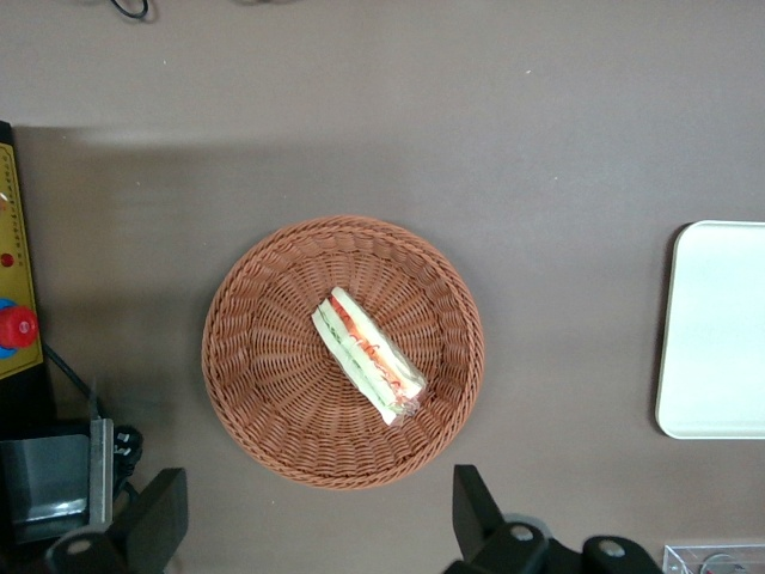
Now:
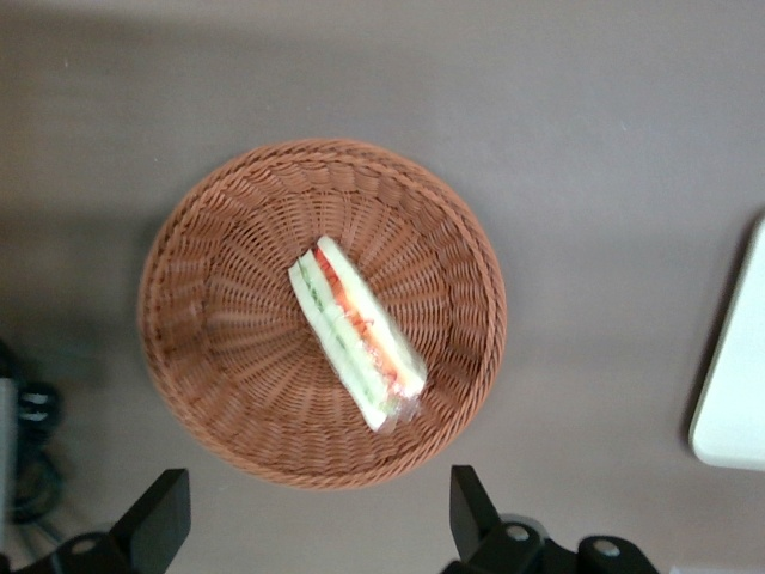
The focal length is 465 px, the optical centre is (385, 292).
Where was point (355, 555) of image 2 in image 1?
[389, 551]
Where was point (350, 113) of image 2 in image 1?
[346, 193]
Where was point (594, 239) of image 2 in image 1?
[547, 265]
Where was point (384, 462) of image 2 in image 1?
[402, 460]
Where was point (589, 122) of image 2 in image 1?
[528, 177]
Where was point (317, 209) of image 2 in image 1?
[329, 267]
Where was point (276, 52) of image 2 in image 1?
[287, 156]
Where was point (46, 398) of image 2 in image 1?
[129, 437]
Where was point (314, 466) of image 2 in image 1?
[347, 470]
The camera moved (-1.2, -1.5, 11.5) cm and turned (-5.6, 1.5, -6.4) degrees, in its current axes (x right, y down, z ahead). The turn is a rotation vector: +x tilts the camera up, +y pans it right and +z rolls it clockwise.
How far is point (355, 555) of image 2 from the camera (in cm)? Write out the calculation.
Match in image 1: (389, 551)
Lens distortion: small
Without the rotation = (389, 551) rotated by (5.6, -1.5, 6.4) degrees = (352, 493)
Parallax in y = 493 - 555 = -62 px
Pixels from centre = 493 - 292 = 201 px
Depth = (focal length × move down - pixels from centre × move ahead) / parallax = (465 × (-1.5) - 201 × 11.5) / (-62) = (-697.5 - 2311.5) / (-62) = -3009 / (-62) = 48.5 cm
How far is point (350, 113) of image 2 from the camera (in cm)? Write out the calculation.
Match in image 1: (346, 193)
Lens distortion: small
Without the rotation = (346, 193) rotated by (5.6, -1.5, 6.4) degrees = (347, 140)
Parallax in y = 140 - 113 = 27 px
Pixels from centre = 140 - 292 = -152 px
Depth = (focal length × move down - pixels from centre × move ahead) / parallax = (465 × (-1.5) - (-152) × 11.5) / 27 = (-697.5 - (-1748)) / 27 = 1050.5 / 27 = 38.9 cm
